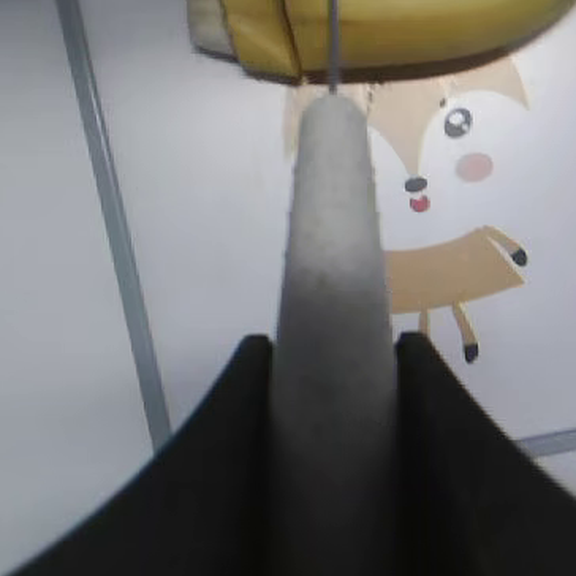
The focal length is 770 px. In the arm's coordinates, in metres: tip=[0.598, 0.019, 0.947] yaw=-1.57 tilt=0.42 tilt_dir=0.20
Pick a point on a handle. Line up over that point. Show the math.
Handle: pixel (339, 295)
Spot straight below the gripper: (337, 395)
Offset right in the image ≈ 0.001 m
Offset up in the image ≈ 0.017 m
Image right, in the arm's axes = (cos(yaw), sin(yaw)) = (cos(-1.57), sin(-1.57)) = (0.001, -1.000)
Image up, in the arm's axes = (-sin(yaw), cos(yaw)) = (1.000, 0.001)
Move = offset right · image right + offset up · image up = 0.001 · (0.001, -1.000) + 0.017 · (1.000, 0.001) = (0.017, -0.001) m
Target = tip + move = (0.598, 0.019) + (0.017, -0.001) = (0.615, 0.018) m
Distance to move = √(0.017² + (-0.001)²) = 0.017 m
Lined up before the move (within 0.02 m)? 0.017 < 0.02, so yes
